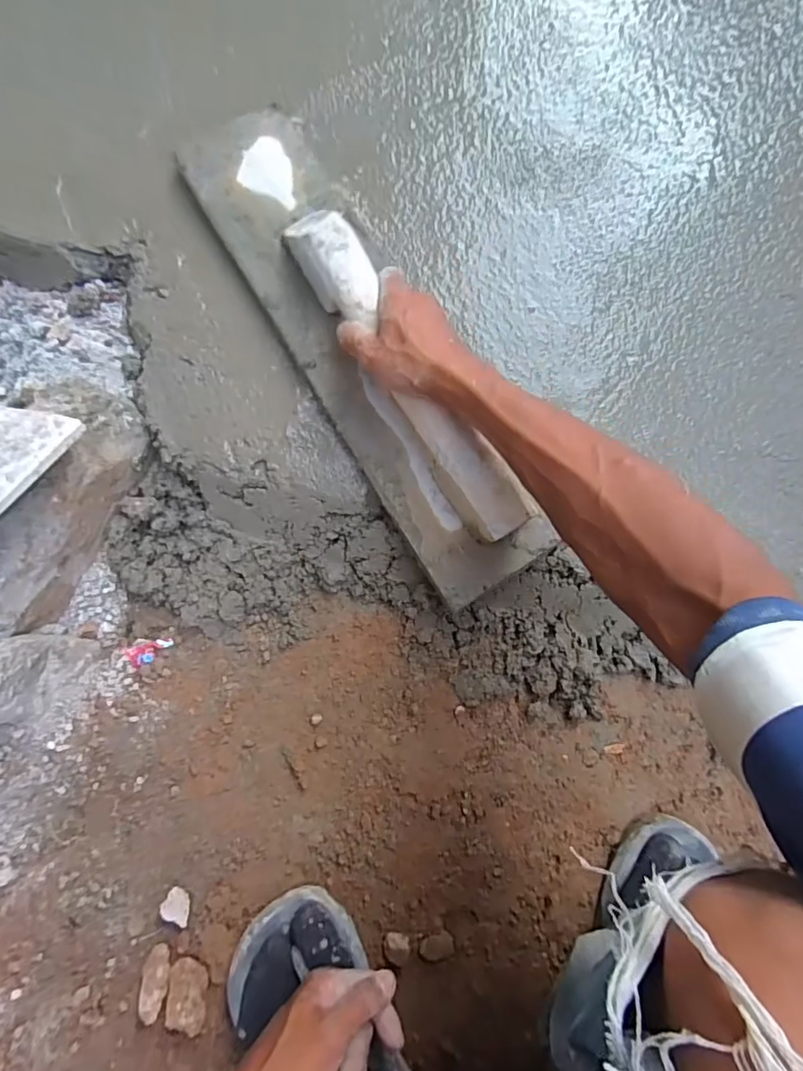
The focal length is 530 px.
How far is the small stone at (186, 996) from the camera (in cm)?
46.0
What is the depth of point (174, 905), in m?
0.47
